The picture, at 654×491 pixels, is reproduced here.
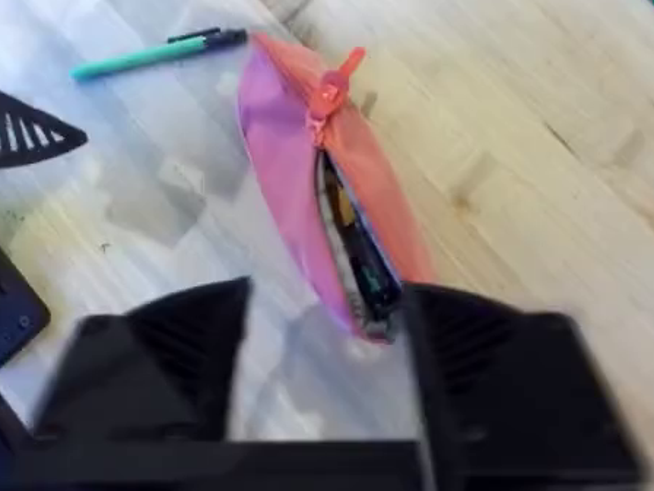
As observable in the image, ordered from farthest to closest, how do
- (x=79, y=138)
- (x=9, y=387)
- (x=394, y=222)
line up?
(x=9, y=387) > (x=394, y=222) > (x=79, y=138)

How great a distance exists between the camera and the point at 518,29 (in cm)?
40.2

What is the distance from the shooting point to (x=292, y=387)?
0.396 m

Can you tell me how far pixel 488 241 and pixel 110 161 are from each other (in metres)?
0.299

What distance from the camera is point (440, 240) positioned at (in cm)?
39.5

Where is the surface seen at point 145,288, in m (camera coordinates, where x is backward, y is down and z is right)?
(-0.412, 0.033, -0.141)

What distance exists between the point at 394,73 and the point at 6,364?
1.242 feet

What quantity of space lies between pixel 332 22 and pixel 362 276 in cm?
20.3

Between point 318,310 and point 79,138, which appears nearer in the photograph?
point 79,138

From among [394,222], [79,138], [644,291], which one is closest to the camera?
[79,138]

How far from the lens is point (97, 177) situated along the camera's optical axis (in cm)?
42.3

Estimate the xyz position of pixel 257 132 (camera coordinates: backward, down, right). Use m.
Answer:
(-0.365, -0.078, -0.047)

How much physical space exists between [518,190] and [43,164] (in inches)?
14.64

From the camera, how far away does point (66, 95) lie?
0.431 m

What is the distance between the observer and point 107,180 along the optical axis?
16.61 inches

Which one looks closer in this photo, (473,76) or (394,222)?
(394,222)

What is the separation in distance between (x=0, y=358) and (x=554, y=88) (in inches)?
18.33

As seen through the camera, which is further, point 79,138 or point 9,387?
point 9,387

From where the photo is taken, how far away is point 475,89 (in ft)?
1.317

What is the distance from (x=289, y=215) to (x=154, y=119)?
15.9 centimetres

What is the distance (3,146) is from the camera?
0.222m

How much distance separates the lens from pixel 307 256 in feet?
1.083

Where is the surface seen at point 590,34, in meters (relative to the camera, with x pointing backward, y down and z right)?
(-0.397, -0.156, 0.195)
